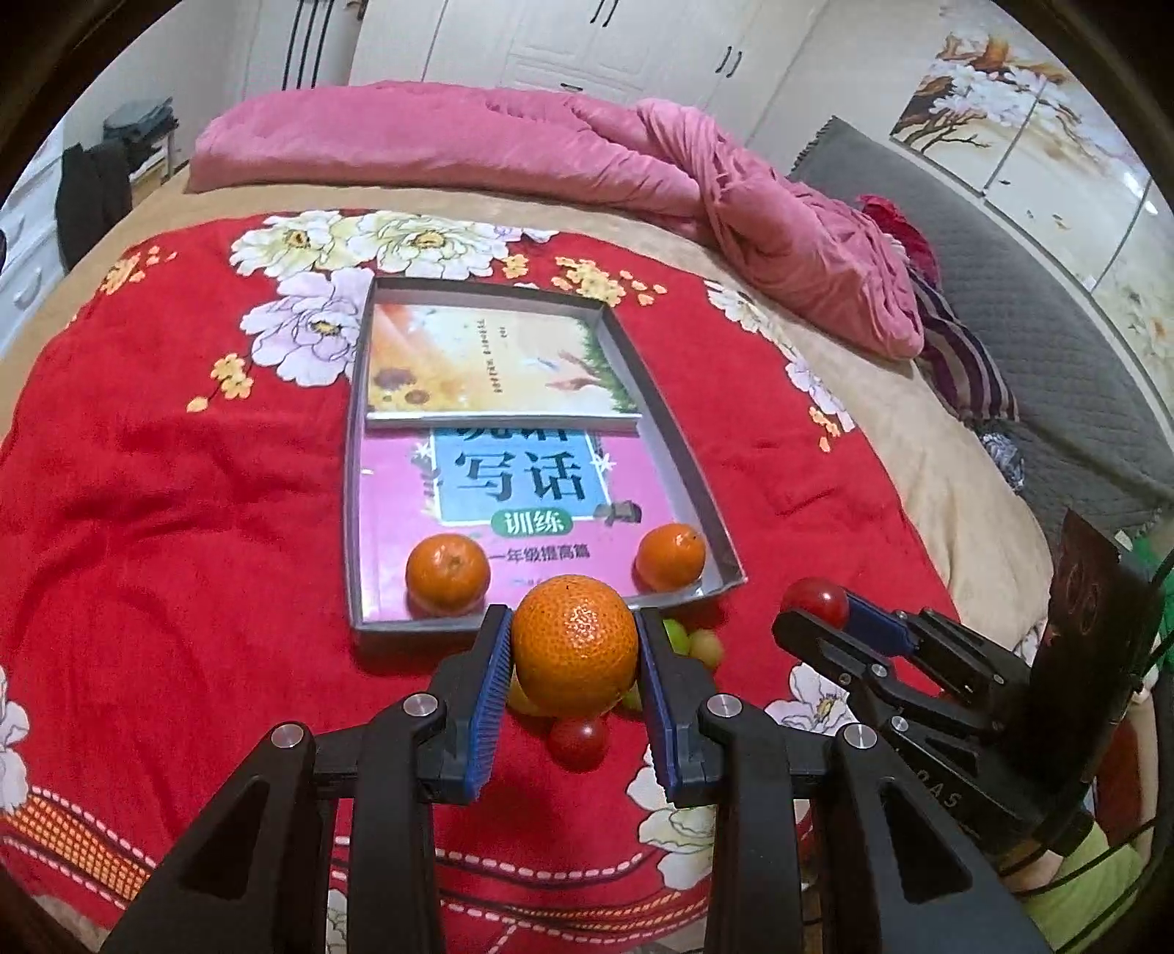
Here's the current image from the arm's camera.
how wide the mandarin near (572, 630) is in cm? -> 3.0 centimeters
